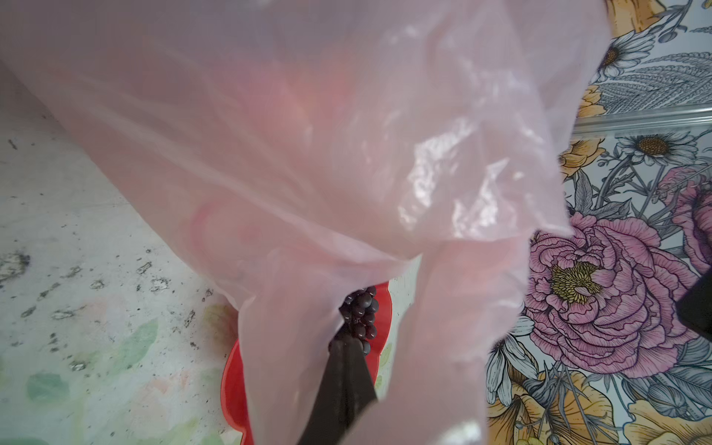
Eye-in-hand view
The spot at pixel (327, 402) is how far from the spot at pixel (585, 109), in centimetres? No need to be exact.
86

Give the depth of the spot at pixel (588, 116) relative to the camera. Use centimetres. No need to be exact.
63

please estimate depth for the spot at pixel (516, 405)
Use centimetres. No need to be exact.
61

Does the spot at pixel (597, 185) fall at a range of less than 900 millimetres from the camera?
Yes

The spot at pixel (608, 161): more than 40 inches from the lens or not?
No

